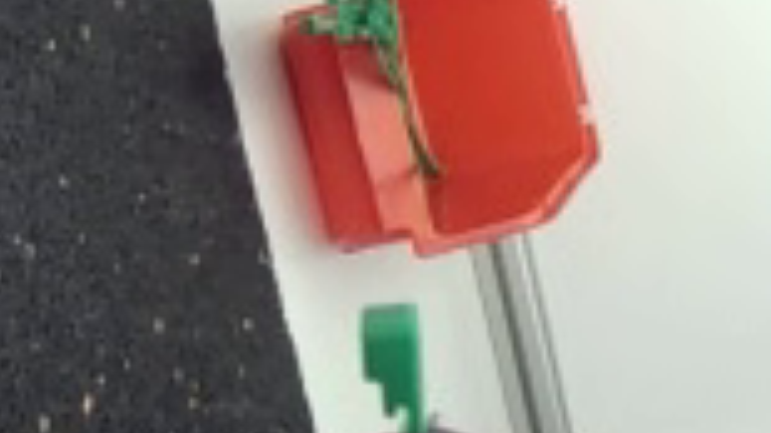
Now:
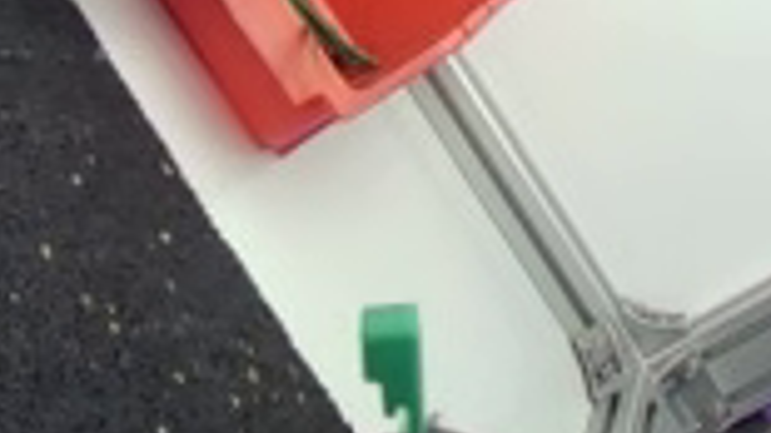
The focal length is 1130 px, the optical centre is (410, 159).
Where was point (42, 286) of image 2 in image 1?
[149, 357]
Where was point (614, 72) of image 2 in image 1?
[642, 243]
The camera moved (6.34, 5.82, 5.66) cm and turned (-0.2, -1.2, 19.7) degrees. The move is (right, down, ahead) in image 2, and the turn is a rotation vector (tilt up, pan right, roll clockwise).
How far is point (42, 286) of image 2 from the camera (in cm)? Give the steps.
Same point in image 1: (149, 357)
Lens distortion: too large to triangulate
Depth ~ 36.3 cm
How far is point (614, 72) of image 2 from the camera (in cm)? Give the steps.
Same point in image 1: (642, 243)
Lens distortion: small
Corrected for the turn = (642, 243) rotated by (0.2, 1.2, -19.7) degrees = (680, 152)
Shift in y = 152 - 72 = 80 px
Pixels from centre = 152 - 159 = -7 px
Depth = (focal length * move down - pixels from centre * move ahead) / shift = (1130 * 5.82 - (-7) * 5.66) / 80 = (6576.6 - (-39.62)) / 80 = 6616.22 / 80 = 82.7 cm
